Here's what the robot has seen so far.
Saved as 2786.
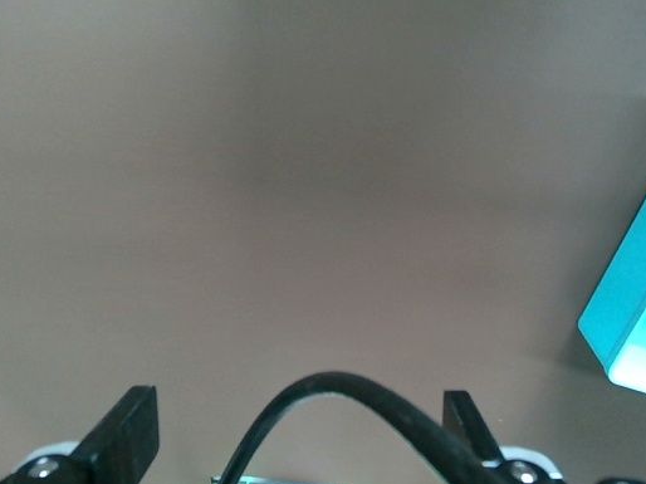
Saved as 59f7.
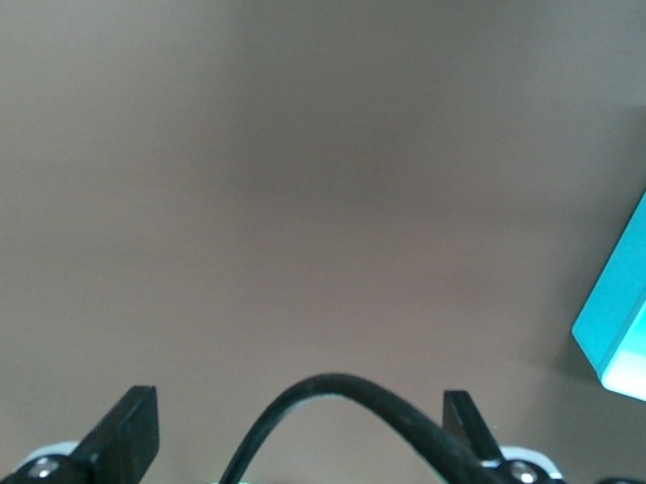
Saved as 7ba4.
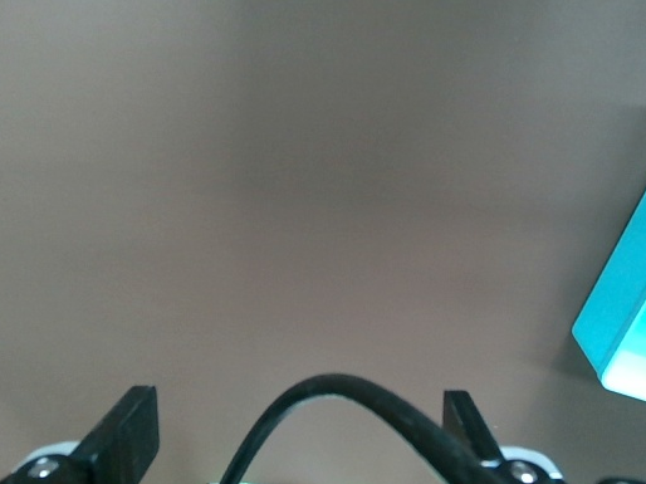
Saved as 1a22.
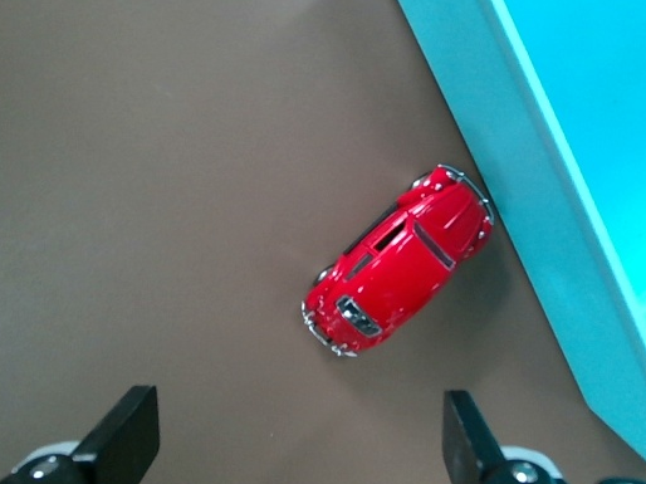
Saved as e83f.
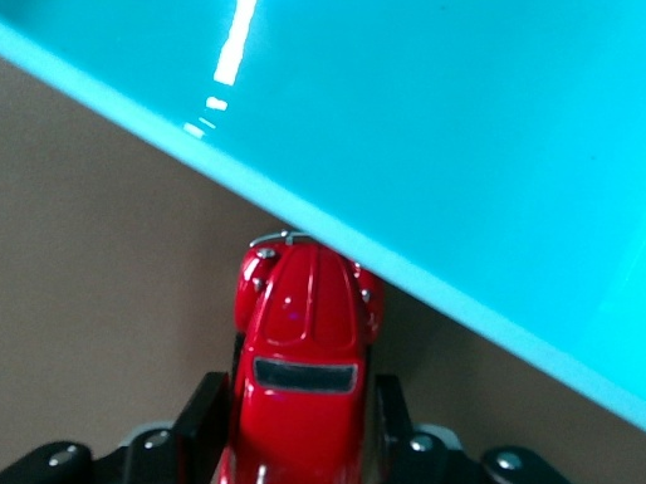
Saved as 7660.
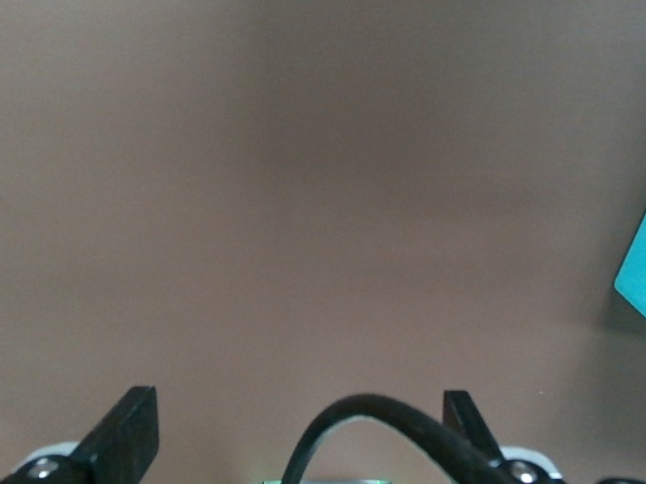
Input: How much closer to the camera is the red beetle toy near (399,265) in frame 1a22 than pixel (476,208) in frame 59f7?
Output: 33.8 cm
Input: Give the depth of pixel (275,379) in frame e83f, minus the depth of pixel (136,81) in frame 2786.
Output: -38.4 cm
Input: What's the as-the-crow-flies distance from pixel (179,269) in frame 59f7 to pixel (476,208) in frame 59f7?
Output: 36.1 cm
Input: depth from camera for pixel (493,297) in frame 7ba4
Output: 58.8 cm
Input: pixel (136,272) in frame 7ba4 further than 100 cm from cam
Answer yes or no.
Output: no
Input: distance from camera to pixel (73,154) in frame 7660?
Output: 51.0 cm
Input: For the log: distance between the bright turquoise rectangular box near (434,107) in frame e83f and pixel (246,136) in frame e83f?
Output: 6.5 cm
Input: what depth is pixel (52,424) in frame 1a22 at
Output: 23.1 cm
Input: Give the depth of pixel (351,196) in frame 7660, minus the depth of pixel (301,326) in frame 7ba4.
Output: -8.4 cm
